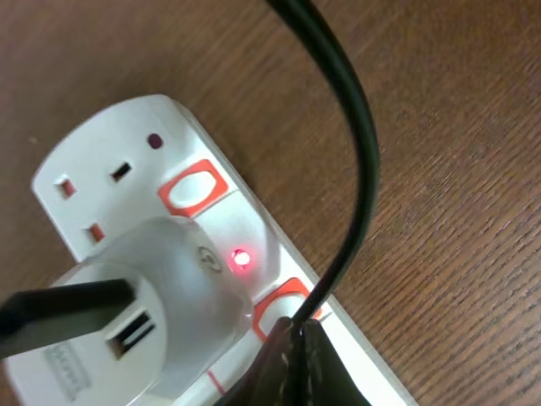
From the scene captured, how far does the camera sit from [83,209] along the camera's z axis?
0.146 meters

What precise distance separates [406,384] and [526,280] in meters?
0.057

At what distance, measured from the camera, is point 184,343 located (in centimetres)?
9.9

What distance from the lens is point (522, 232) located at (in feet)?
0.404

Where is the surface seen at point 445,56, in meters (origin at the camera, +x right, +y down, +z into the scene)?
(0.069, -0.057, 0.137)

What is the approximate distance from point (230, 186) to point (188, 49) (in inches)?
3.07

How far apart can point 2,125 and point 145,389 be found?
17.3cm

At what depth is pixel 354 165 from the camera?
14.4 cm

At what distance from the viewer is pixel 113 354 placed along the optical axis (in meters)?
0.099

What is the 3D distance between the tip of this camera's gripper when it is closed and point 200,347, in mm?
29

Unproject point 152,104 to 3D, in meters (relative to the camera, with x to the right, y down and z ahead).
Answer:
(-0.046, -0.039, 0.149)

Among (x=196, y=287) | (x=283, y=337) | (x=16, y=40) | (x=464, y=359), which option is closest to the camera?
(x=283, y=337)

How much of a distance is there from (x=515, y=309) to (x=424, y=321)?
3.2 centimetres

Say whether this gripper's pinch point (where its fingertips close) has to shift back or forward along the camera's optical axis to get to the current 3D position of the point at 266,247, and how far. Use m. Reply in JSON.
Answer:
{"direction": "forward", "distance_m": 0.034}

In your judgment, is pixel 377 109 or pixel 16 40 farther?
pixel 16 40

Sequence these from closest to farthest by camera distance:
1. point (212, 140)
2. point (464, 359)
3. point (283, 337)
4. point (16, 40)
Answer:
point (283, 337)
point (464, 359)
point (212, 140)
point (16, 40)

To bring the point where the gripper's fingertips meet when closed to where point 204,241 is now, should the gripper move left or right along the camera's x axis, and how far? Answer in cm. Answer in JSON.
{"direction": "left", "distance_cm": 2.8}

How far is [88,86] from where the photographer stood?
0.613 ft

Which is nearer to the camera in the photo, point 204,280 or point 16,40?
point 204,280

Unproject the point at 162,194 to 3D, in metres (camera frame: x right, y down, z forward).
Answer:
(-0.039, -0.003, 0.138)

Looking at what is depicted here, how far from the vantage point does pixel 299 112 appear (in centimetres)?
15.3

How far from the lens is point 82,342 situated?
0.334 ft

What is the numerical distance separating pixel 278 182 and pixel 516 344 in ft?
0.348

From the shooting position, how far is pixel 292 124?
0.502 feet

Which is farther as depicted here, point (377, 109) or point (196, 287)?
point (377, 109)

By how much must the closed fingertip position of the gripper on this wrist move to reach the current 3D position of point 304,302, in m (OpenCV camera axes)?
(0.002, -0.004, 0.016)

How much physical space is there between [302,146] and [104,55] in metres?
0.112
